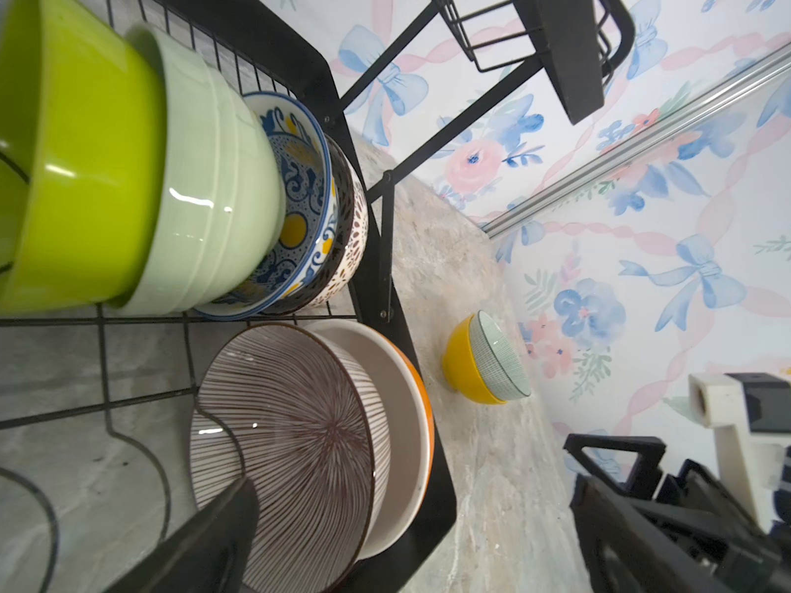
Prompt: How far are you from the white striped bowl near (300, 452)? Measure from the fingertips. Use a full sentence.
Response: Distance from the claw tips to the white striped bowl near (300, 452) is estimated at 11 cm.

Prompt: what's the side-to-side gap from the fingers to the pale green bowl near (212, 194)
Use a full sentence.
Response: The sideways correction needed to align the end effector with the pale green bowl near (212, 194) is 7 cm to the left.

Prompt: hmm, the lime green bowl near (74, 153)... left of my hand or right? Use a full sentence.
Response: With the gripper as reference, the lime green bowl near (74, 153) sits to the left.

Prompt: How far should I advance the hand so its fingertips are level with the pale green bowl near (212, 194)? Use a full sentence.
Response: The forward offset of the pale green bowl near (212, 194) from the gripper's fingertips along the approach axis is 6 cm.

